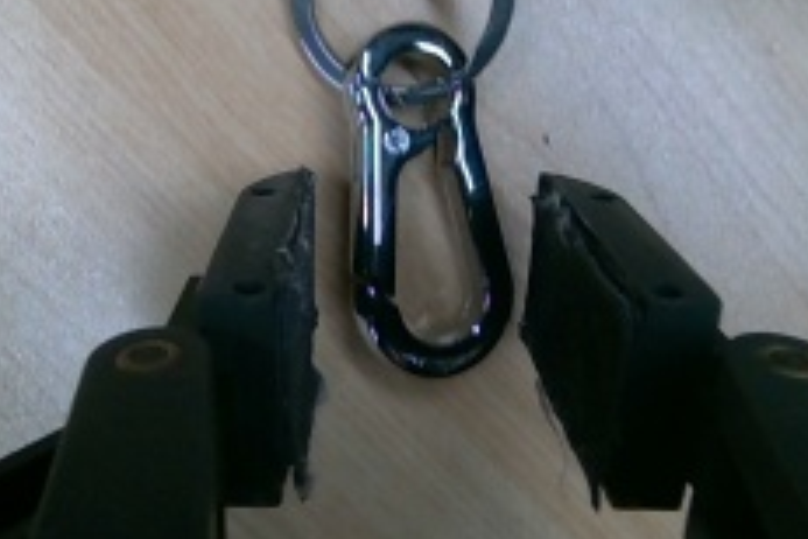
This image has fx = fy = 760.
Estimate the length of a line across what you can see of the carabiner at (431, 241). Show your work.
True size ~ 4.8 cm
Opposite edges: (425, 25), (436, 375)
Apparent size = sqrt((436 - 425)**2 + (375 - 25)**2) = 350 px
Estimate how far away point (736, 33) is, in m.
0.115
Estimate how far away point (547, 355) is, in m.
0.086
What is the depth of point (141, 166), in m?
0.106
